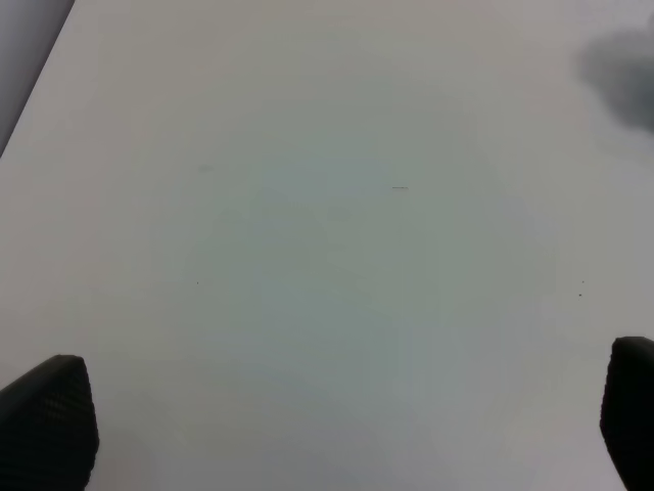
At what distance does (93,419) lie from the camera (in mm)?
121

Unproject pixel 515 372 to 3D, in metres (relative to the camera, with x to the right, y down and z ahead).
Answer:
(0.111, 0.075, 0.375)

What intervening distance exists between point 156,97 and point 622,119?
0.36 metres

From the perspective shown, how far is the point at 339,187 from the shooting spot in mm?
444

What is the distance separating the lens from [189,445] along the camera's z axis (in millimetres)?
348

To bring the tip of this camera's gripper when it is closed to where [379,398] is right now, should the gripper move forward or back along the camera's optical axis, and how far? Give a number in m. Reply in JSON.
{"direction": "forward", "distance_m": 0.245}

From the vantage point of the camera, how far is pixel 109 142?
1.506ft

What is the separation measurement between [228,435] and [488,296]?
182 mm

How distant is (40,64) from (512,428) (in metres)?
0.45

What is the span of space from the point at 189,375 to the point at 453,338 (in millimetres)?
161

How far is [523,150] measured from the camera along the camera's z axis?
0.46 m

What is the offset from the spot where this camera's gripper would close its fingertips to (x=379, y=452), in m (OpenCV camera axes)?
(0.024, 0.087, 0.229)

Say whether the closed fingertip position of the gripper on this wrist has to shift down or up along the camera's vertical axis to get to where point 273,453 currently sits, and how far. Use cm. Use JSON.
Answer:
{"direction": "down", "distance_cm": 8.7}

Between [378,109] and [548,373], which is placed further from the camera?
[378,109]

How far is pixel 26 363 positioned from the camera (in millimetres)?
371

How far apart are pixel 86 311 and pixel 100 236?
2.16 inches

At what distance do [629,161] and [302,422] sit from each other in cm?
30.5

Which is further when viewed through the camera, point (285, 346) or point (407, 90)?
point (407, 90)

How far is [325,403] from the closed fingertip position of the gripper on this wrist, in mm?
250

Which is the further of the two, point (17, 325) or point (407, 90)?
point (407, 90)

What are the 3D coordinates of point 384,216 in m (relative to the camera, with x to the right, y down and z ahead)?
(0.038, -0.021, 0.433)

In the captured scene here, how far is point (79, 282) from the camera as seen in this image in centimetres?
40.0

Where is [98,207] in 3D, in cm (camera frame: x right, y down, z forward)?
(-15.9, -2.7, 43.0)

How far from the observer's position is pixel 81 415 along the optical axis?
0.11 meters

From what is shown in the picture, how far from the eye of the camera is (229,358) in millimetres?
375
